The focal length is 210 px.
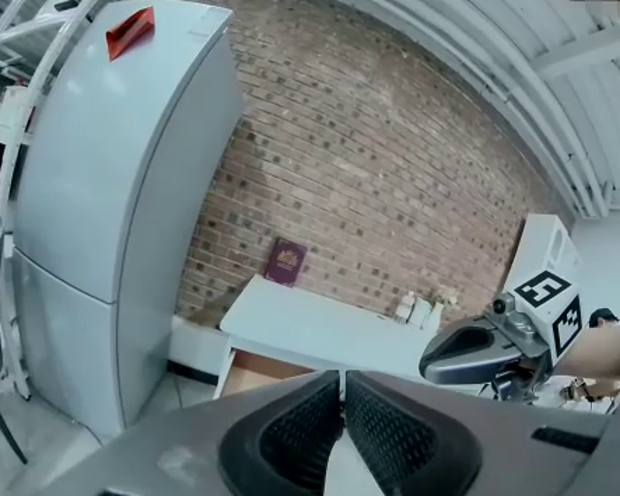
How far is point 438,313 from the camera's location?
44.49 inches

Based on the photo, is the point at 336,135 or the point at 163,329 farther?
the point at 336,135

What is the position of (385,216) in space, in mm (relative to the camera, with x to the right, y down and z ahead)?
(421, -183, 1142)

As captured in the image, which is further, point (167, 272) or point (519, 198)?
point (519, 198)

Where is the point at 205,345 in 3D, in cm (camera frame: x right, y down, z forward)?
(-59.5, 52.6, 106.2)

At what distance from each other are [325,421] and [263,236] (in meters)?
1.034

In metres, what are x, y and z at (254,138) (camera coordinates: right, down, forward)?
(-0.286, -0.551, 1.011)

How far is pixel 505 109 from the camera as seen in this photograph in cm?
110.3

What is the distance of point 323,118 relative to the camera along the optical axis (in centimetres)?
104.0

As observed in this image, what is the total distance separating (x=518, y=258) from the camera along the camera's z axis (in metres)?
1.222

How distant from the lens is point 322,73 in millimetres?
1005

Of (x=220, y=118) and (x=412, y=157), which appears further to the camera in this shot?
(x=412, y=157)

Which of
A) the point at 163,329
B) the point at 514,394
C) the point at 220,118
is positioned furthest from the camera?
the point at 163,329

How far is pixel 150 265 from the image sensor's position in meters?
0.648

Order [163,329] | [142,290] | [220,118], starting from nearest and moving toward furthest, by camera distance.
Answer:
[142,290]
[220,118]
[163,329]

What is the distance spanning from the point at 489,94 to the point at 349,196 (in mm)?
1424

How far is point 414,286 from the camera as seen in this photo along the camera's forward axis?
3.996ft

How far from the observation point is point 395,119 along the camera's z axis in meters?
1.083

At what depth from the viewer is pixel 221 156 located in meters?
1.004

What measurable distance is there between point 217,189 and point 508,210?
203.5 centimetres

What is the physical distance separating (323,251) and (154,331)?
0.890 metres

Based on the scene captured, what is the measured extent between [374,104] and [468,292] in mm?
1417

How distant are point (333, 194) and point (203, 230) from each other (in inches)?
26.97
